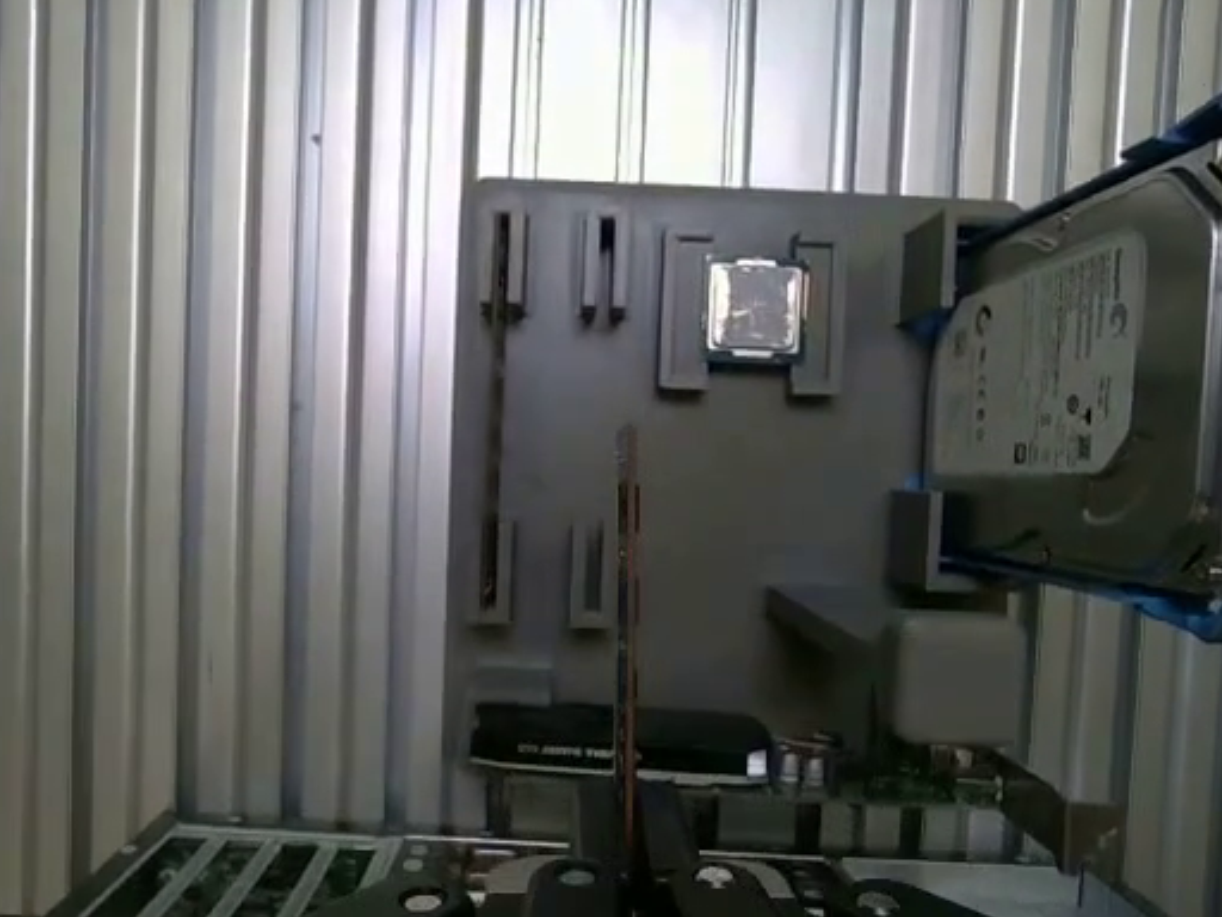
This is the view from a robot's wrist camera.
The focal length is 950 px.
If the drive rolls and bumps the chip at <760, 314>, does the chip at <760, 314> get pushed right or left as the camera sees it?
left
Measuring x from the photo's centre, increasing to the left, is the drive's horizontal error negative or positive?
negative
